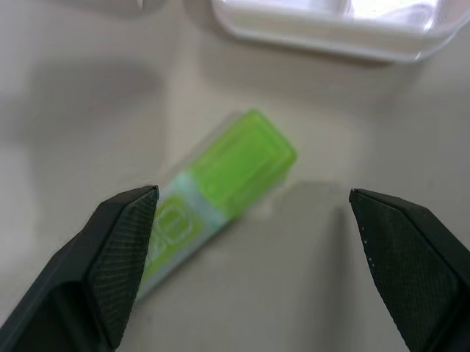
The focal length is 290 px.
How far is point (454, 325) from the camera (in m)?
0.059
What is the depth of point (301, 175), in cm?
11.0
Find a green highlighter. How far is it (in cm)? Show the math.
Position in the image: (252, 155)
Endpoints: (175, 178), (220, 229)
Size in the image = √((220 - 175)² + (229 - 178)²) = 68 px
Real size ≈ 2.7 cm
Depth = focal length · real size / size in the image = 290 · 2.7 / 68 = 11.5 cm
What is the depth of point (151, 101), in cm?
12.5
